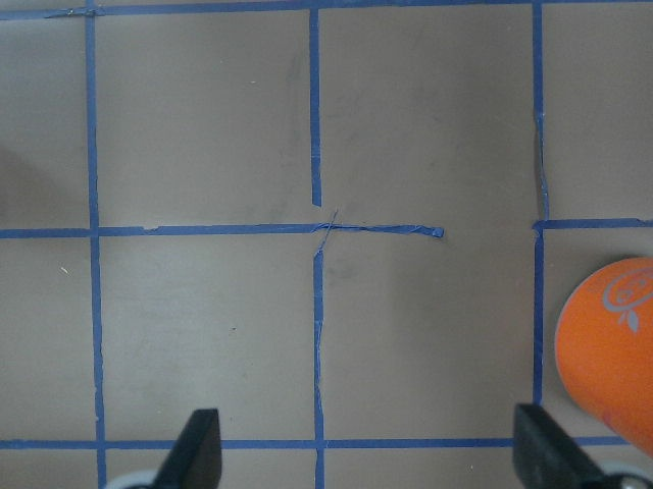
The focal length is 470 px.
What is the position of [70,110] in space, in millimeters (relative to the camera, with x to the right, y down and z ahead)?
(-279, -148, 514)

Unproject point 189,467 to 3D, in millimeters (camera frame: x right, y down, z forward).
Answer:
(-33, 53, 114)

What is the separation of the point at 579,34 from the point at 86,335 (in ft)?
2.04

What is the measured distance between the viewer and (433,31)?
0.50 m

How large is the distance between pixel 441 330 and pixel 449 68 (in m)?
0.28

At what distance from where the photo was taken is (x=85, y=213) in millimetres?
518

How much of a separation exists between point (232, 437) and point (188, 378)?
0.08 meters

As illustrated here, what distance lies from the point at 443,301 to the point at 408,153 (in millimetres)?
164

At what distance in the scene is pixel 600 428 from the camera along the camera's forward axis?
1.682ft

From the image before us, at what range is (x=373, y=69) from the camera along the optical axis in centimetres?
50.4

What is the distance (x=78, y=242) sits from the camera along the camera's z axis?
0.52 meters

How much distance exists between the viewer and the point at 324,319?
516mm

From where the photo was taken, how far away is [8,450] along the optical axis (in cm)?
53.1

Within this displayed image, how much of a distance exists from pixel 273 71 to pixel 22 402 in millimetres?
461

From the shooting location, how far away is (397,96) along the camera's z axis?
505 mm

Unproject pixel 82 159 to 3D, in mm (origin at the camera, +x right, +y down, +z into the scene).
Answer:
(-268, -95, 516)

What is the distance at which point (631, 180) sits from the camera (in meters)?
0.50

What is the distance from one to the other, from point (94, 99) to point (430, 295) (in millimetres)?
422
